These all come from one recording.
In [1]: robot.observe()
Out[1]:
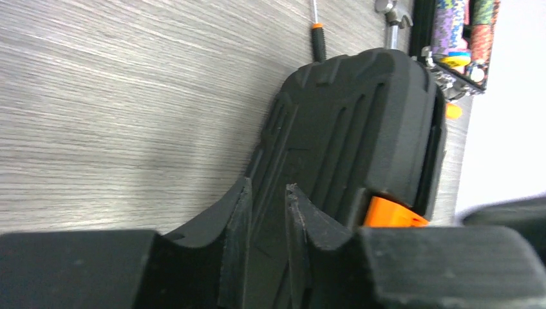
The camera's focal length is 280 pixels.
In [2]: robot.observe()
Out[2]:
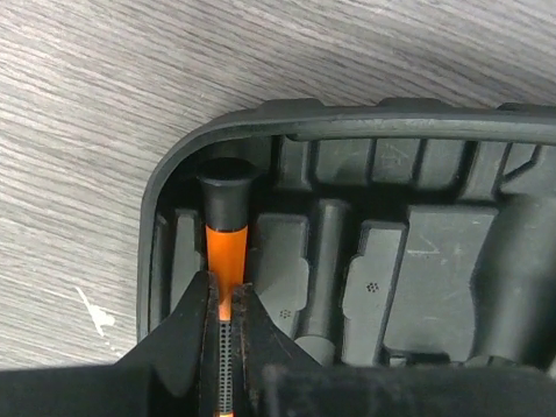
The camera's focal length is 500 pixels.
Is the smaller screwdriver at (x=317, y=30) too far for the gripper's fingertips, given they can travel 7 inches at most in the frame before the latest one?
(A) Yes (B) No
A
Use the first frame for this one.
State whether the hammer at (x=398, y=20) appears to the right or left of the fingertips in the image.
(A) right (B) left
A
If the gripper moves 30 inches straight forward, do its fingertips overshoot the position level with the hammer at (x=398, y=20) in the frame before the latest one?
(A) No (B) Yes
B
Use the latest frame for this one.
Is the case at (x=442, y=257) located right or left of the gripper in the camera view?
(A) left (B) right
B
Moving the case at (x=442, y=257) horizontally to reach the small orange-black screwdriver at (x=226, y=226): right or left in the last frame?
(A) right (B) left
B
